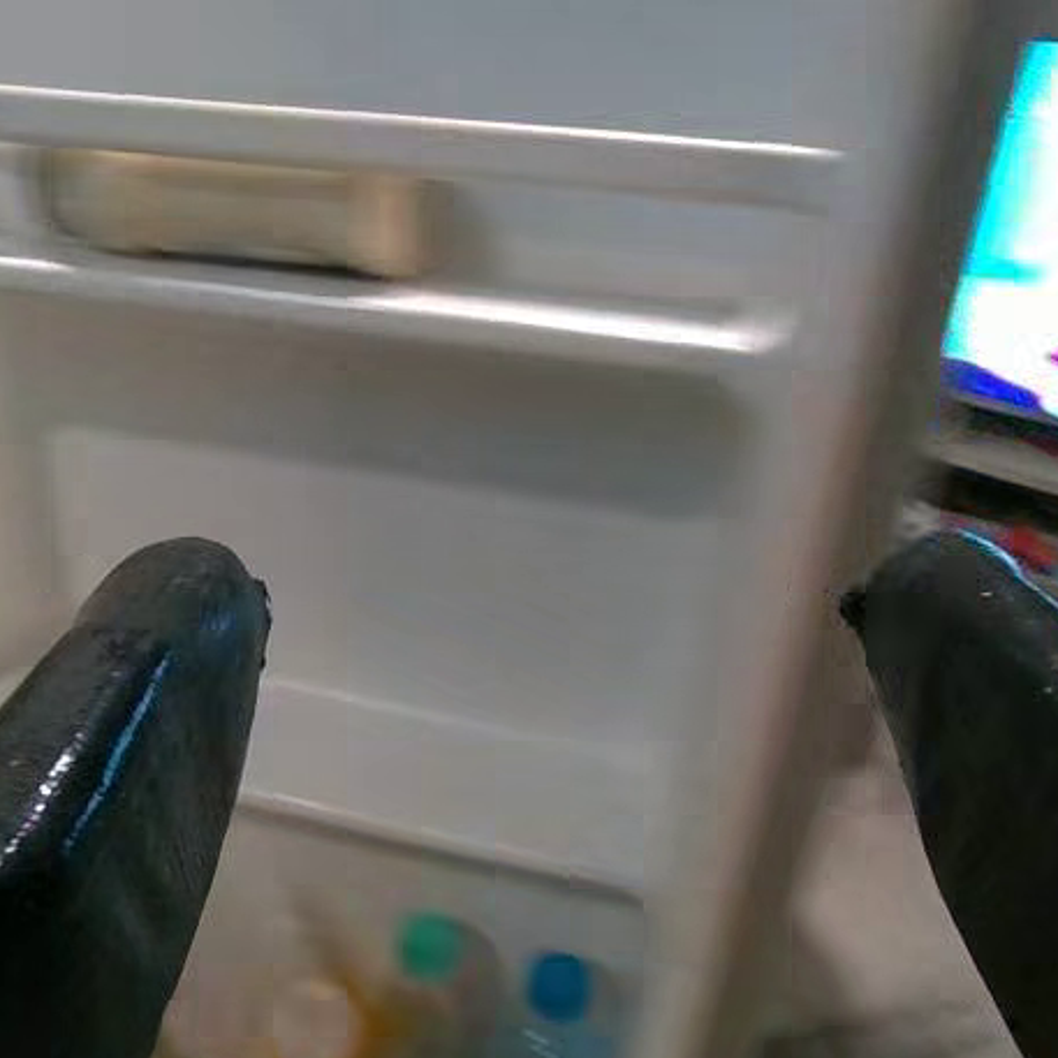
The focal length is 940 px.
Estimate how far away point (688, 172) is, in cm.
23.9
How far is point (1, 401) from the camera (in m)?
0.40
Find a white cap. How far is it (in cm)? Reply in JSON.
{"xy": [313, 1024], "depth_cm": 42.3}
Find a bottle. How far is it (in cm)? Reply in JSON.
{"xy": [554, 1047], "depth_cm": 41.5}
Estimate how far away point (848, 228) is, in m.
0.22
